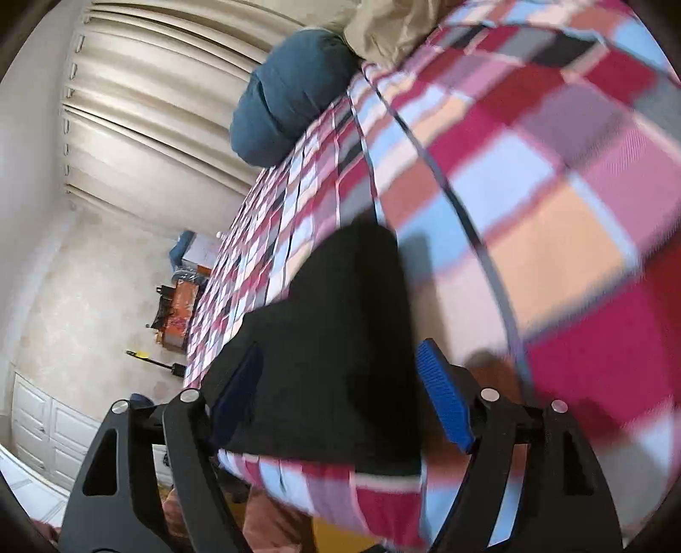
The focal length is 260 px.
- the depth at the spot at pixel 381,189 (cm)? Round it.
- ~25cm
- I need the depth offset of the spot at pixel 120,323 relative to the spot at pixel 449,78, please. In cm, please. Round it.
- ~153cm
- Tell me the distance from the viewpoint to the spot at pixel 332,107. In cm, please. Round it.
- ~62cm
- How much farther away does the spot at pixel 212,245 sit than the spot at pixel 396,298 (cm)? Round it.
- ~207cm
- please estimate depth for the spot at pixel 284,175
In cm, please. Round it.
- ~75cm
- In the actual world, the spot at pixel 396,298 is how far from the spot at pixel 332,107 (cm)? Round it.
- ~66cm
